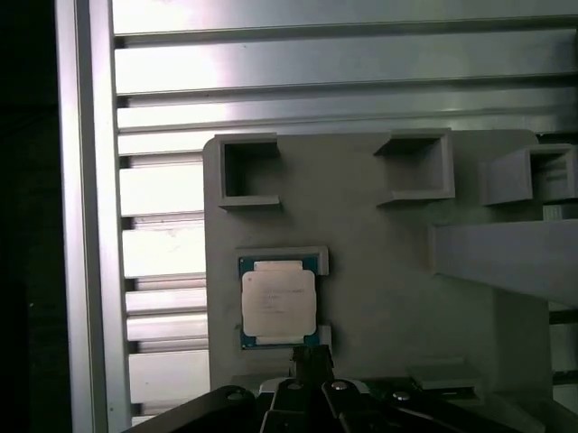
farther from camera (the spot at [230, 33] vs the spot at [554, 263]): the spot at [230, 33]
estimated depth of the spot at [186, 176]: 23.2 cm
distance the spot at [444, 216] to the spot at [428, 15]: 13.5 cm
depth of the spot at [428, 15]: 23.8 cm
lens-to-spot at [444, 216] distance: 22.8 cm
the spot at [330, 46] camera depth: 23.6 cm
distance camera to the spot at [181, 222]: 23.2 cm
